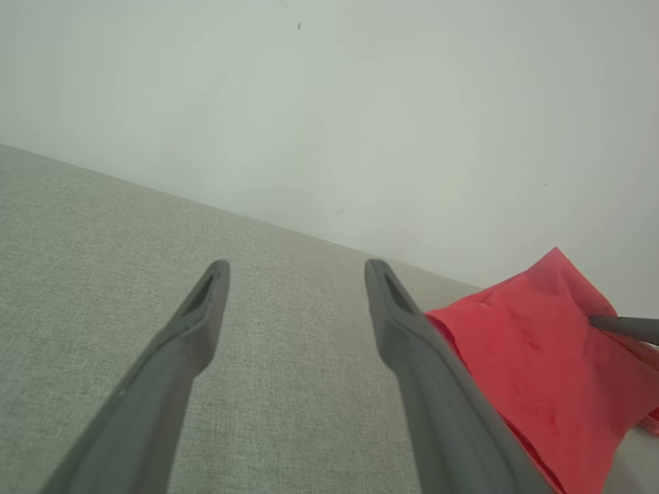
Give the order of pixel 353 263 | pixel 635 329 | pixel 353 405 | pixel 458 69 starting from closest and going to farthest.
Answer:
pixel 353 405, pixel 635 329, pixel 353 263, pixel 458 69

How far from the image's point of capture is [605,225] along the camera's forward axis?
2.689ft

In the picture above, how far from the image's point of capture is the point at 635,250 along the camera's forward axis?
0.889 meters

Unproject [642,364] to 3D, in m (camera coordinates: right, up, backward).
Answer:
(0.290, -0.109, -0.317)

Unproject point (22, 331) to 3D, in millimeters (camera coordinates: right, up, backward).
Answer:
(-173, -47, -164)

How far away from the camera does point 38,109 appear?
1.444 feet

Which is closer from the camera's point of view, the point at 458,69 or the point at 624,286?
the point at 458,69

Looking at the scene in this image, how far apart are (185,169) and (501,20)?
1.814ft

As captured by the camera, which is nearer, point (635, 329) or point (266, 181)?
point (635, 329)

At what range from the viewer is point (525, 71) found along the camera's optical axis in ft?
1.950

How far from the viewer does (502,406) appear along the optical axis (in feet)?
0.946

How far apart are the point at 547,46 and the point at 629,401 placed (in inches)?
21.72

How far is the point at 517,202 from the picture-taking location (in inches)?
28.65

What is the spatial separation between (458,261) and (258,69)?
22.23 inches

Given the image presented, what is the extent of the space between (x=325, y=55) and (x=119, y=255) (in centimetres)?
42.5

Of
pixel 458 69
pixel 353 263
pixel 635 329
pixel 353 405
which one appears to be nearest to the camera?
pixel 353 405

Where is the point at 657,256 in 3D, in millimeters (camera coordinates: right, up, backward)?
(865, -25, -922)

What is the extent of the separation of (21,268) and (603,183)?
983 mm

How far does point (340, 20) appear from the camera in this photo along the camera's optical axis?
1.607 ft

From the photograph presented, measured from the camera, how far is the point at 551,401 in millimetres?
303

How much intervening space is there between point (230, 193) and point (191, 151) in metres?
0.093

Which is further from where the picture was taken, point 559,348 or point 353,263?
point 353,263

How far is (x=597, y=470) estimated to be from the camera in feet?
0.902
